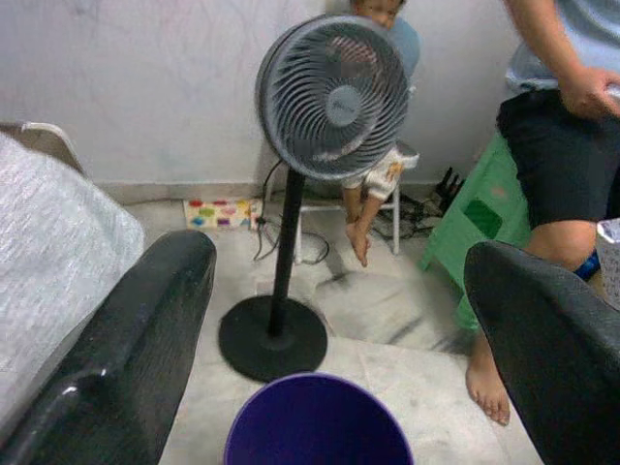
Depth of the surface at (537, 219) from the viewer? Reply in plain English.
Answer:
Along the camera's viewing axis, the surface at (537, 219) is 926 mm out.
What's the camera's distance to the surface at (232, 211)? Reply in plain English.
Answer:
The camera sees the surface at (232, 211) at a depth of 1503 mm.
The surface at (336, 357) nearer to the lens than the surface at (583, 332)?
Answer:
no
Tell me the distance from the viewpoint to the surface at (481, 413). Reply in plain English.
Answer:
The distance from the camera to the surface at (481, 413) is 1013 mm.
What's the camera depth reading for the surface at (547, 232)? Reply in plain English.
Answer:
In this image, the depth of the surface at (547, 232) is roughly 891 mm.
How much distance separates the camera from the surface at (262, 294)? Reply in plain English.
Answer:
The surface at (262, 294) sits 1158 mm from the camera.
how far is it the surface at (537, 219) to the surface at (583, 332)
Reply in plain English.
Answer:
The estimated distance from the surface at (583, 332) to the surface at (537, 219) is 994 mm.
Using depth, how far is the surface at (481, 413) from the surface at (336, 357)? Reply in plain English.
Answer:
The direct distance between the surface at (481, 413) and the surface at (336, 357) works out to 400 mm.
